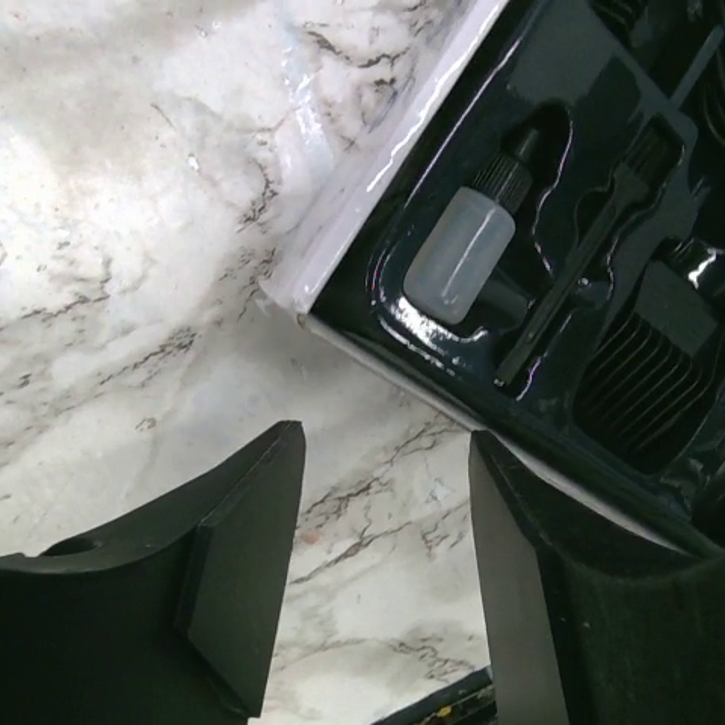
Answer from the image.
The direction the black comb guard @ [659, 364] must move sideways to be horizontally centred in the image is left.
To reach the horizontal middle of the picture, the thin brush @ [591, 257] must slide left.
